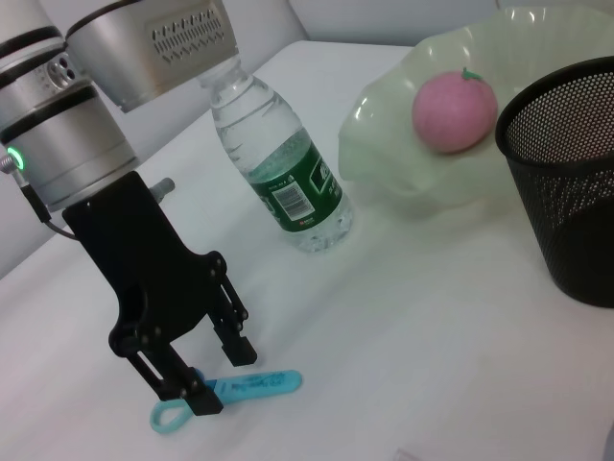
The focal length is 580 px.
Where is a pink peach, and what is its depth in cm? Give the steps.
Position in the image: (456, 111)
Edge pixels: (415, 131), (493, 91)
Apparent size = sqrt((493 - 415)^2 + (131 - 91)^2) = 88 px
Real size: about 6.6 cm
Depth = focal length * real size / apparent size = 580 * 6.6 / 88 = 43.5 cm
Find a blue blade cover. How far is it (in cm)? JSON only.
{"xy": [252, 387], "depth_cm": 39.1}
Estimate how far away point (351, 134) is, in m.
0.489
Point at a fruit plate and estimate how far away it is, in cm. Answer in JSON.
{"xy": [383, 163], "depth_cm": 47.7}
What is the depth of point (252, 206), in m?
0.586
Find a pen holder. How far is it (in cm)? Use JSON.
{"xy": [566, 181], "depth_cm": 26.3}
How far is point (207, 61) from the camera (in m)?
0.320
